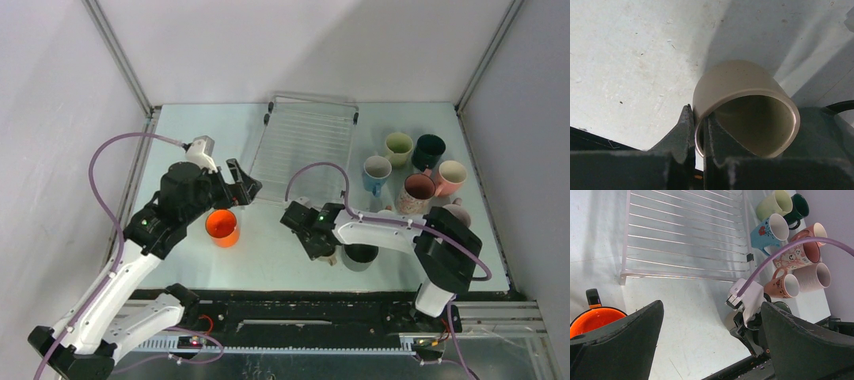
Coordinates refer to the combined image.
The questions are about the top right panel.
Measured against the claw, the cream cup near column 738, row 85 lies right.
